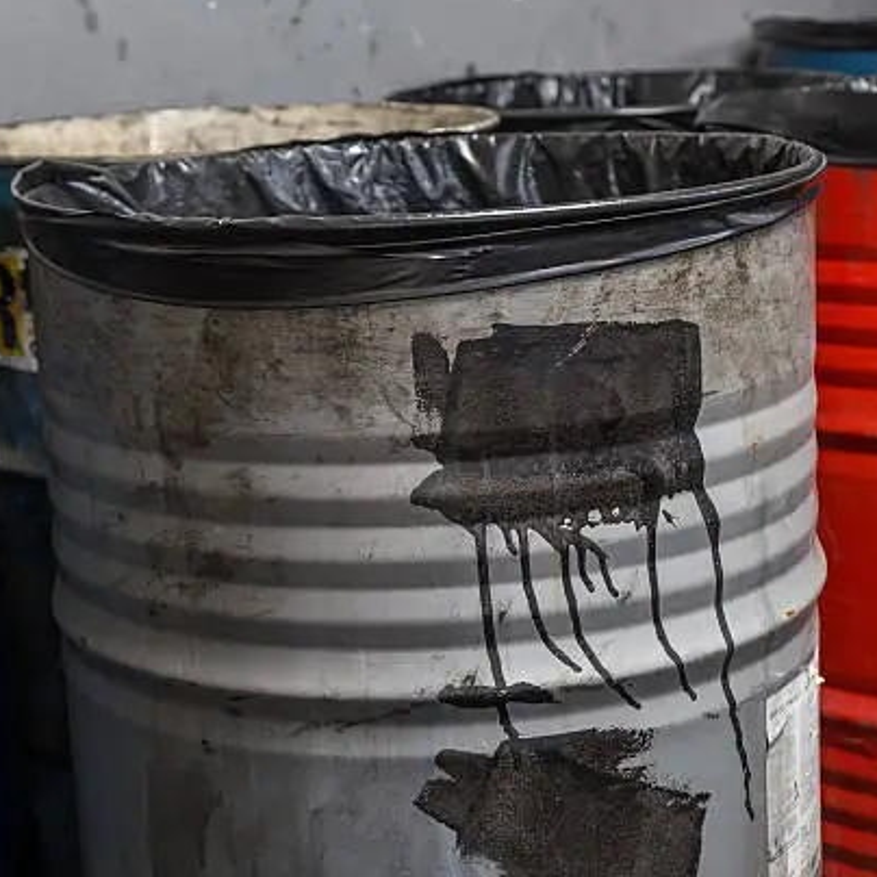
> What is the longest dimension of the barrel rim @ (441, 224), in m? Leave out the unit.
0.57
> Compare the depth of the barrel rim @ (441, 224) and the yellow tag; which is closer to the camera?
barrel rim
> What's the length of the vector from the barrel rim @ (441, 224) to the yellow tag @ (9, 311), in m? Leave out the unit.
0.86
